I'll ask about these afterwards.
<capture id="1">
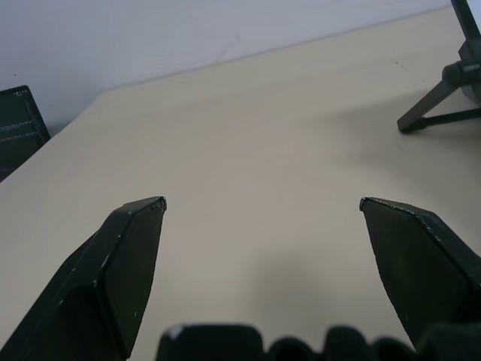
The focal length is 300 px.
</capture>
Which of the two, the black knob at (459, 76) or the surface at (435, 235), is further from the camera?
black knob at (459, 76)
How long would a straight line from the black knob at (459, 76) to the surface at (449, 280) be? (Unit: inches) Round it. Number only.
7
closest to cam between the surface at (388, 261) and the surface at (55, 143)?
surface at (388, 261)
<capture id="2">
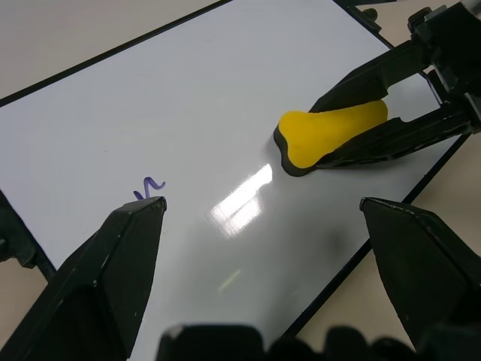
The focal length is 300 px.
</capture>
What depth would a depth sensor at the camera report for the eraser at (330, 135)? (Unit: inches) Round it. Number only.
7
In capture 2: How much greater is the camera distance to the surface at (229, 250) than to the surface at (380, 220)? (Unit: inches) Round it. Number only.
2
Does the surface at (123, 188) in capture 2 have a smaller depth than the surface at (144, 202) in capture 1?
no
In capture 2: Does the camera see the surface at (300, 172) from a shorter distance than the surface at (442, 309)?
no
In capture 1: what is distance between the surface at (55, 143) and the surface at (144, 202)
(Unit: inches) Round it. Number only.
19
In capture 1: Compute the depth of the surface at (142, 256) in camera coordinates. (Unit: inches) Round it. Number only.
3
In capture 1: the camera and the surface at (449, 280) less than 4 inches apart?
yes
